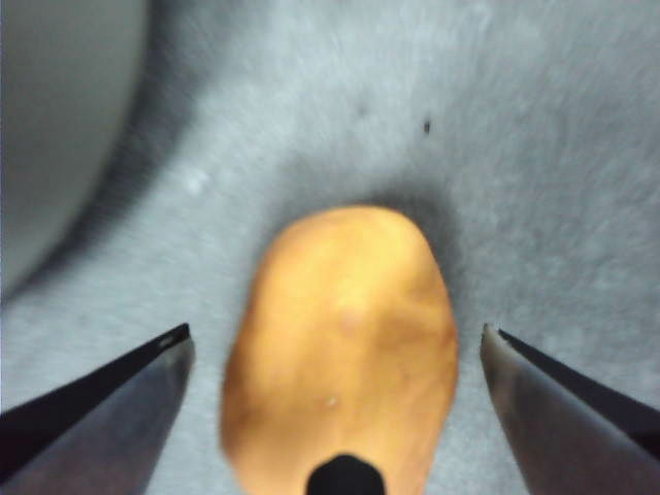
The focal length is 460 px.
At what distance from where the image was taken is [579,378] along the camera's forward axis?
3.91 inches

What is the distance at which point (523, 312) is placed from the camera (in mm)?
160

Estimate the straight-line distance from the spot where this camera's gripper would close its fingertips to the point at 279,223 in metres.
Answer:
0.054

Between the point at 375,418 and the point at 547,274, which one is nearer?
the point at 375,418

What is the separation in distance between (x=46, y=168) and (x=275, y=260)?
0.227ft

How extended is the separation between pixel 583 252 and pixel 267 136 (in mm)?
119

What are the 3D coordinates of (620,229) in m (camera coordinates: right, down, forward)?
(0.096, -0.006, 0.159)

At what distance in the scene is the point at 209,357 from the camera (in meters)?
0.168

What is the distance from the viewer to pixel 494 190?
0.164m

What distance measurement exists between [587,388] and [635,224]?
8.9 cm

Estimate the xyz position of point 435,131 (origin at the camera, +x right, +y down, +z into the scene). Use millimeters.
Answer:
(35, -41, 167)

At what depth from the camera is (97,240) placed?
0.176m

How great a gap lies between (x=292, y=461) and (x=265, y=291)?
0.040 m

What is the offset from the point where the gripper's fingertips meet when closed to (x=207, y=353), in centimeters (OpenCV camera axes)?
(-4.7, 1.3, 3.4)

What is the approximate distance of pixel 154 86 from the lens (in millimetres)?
179

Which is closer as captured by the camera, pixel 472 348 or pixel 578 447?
pixel 578 447

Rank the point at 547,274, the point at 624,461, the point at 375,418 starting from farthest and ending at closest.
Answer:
the point at 547,274 → the point at 375,418 → the point at 624,461

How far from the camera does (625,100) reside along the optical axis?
162mm

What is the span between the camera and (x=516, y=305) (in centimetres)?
16.0

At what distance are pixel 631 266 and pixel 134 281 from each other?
6.90 inches

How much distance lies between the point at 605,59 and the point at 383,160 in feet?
0.280

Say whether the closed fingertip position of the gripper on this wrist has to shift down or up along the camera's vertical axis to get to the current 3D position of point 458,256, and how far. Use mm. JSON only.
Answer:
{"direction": "up", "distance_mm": 22}

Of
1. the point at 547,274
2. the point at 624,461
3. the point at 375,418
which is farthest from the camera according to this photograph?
the point at 547,274

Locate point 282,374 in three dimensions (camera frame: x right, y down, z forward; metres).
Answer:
(-0.013, 0.030, 0.108)

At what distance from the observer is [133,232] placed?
0.175 metres

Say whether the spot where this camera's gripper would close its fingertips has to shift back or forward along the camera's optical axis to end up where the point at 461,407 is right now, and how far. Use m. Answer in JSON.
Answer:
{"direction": "forward", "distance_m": 0.025}

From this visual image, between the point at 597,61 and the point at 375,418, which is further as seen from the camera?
the point at 597,61
